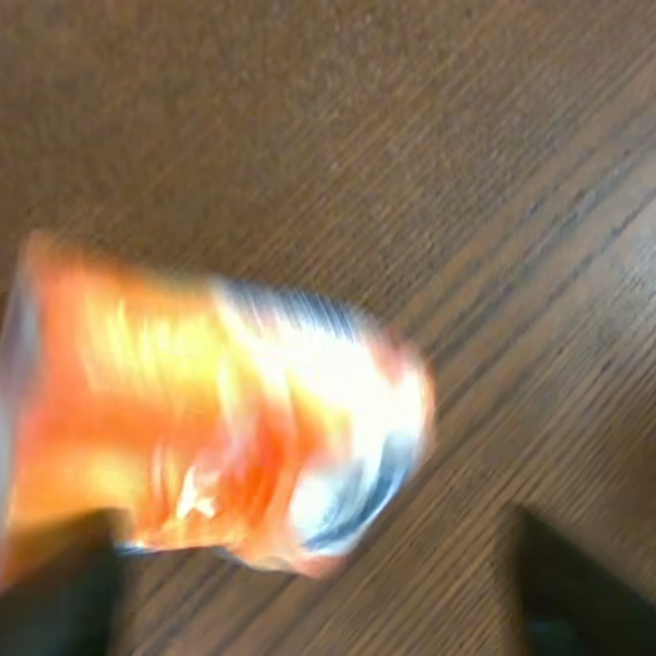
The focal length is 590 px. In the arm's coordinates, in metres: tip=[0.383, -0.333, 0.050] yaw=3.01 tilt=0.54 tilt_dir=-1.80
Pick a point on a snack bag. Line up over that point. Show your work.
Snack bag: at (206, 407)
Going straight down, the gripper lands at: (304, 480)
Error right in the picture: about -0.021 m
Error up in the picture: about 0.020 m
Picture right, in the arm's axes = (cos(yaw), sin(yaw)) = (cos(3.01), sin(3.01)) = (-0.991, 0.131)
Picture up, in the arm's axes = (-sin(yaw), cos(yaw)) = (-0.131, -0.991)
Move = error right * picture right + error up * picture up = -0.021 * (-0.991, 0.131) + 0.020 * (-0.131, -0.991) = (0.018, -0.023) m
New position = tip + move = (0.383, -0.333) + (0.018, -0.023) = (0.401, -0.356) m
Length of the move = sqrt(0.018^2 + (-0.023)^2) = 0.029 m
Lined up before moving (within 0.02 m)? 0.029 >= 0.02, so no
